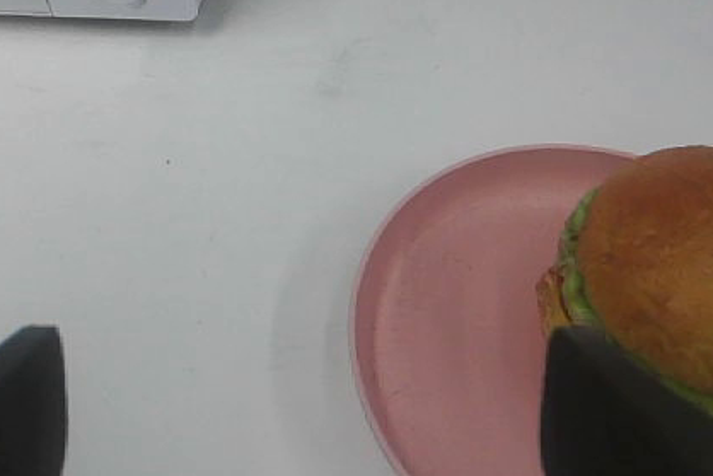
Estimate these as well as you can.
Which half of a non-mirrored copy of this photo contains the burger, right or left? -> right
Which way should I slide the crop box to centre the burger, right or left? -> right
